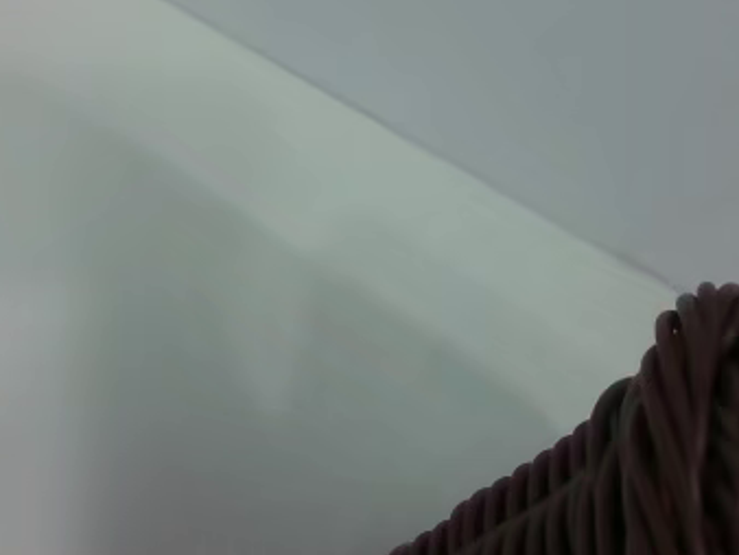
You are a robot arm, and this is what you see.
Between the spot at [95, 265] and the spot at [497, 160], what's closest to the camera?
spot at [95, 265]

I want to know how far the spot at [200, 315] is from the camera. Answer in millimetres. Just the number.
373

Quick one: depth of the spot at [151, 317]? Answer in millimetres. Just the number.
359

